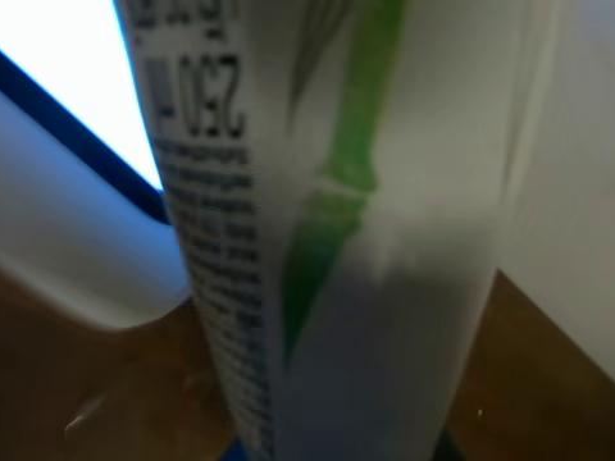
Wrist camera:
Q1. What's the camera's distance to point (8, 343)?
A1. Depth: 137 millimetres.

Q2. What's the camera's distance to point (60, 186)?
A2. Depth: 149 millimetres.

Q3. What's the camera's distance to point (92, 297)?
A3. Depth: 151 millimetres.

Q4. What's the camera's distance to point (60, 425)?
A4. Depth: 142 millimetres.

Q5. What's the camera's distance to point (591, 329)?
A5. Depth: 318 millimetres.

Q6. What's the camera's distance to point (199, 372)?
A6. Depth: 170 millimetres.

